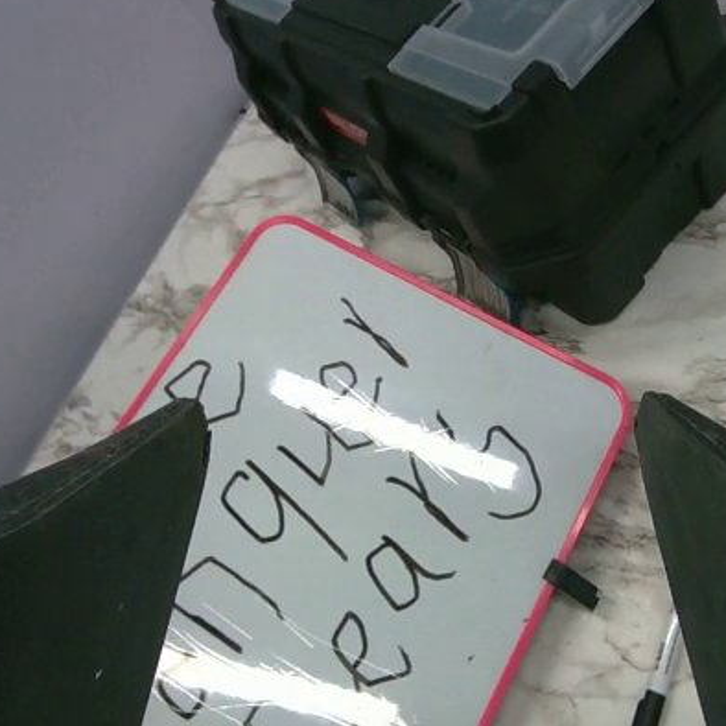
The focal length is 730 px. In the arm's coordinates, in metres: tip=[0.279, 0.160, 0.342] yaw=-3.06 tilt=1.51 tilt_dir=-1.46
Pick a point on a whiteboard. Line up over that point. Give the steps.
Whiteboard: at (411, 452)
Spot straight below the gripper: (701, 677)
Offset right in the image ≈ -0.134 m
Offset up in the image ≈ 0.125 m
Image right, in the arm's axes = (cos(yaw), sin(yaw)) = (cos(-3.06), sin(-3.06)) = (-0.997, -0.082)
Image up, in the arm's axes = (-sin(yaw), cos(yaw)) = (0.082, -0.997)
Move = offset right × image right + offset up × image up = -0.134 × (-0.997, -0.082) + 0.125 × (0.082, -0.997) = (0.144, -0.114) m
New position = tip + move = (0.279, 0.160) + (0.144, -0.114) = (0.423, 0.046) m
Length of the move = √(0.144² + (-0.114)²) = 0.184 m
Lined up before the move (within 0.02 m)? 0.184 ≥ 0.02, so no
